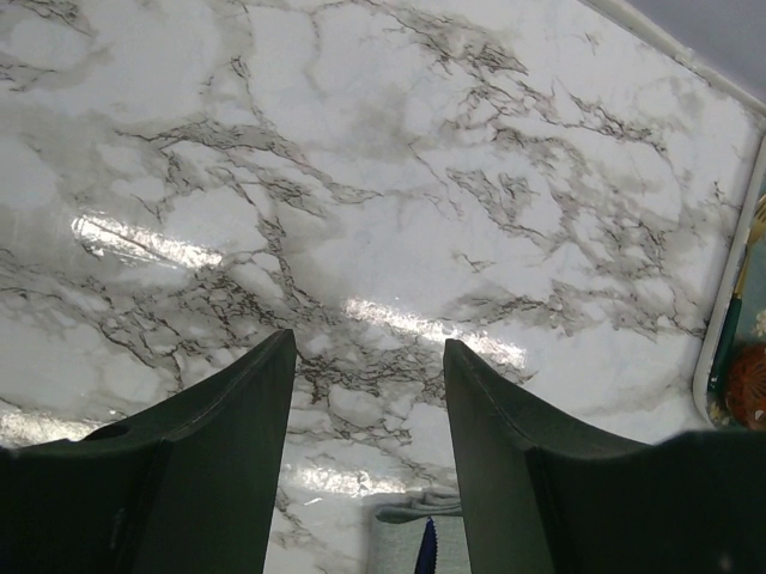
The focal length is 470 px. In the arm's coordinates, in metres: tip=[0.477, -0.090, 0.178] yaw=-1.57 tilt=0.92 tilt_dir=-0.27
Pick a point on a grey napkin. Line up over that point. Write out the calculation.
Grey napkin: pixel (397, 523)
Spot straight below the gripper: (294, 323)
Error right in the picture ≈ 0.063 m
Error up in the picture ≈ -0.130 m
Picture right, in the arm's axes = (cos(yaw), sin(yaw)) = (cos(-1.57), sin(-1.57)) = (0.001, -1.000)
Picture up, in the arm's axes = (-sin(yaw), cos(yaw)) = (1.000, 0.001)
Move = error right × picture right + error up × picture up = 0.063 × (0.001, -1.000) + (-0.130) × (1.000, 0.001) = (-0.130, -0.063) m
Target = tip + move = (0.477, -0.090) + (-0.130, -0.063) = (0.347, -0.153) m
Length of the move = √((-0.130)² + (-0.063)²) = 0.144 m
Lined up before the move (within 0.02 m)? 0.144 ≥ 0.02, so no
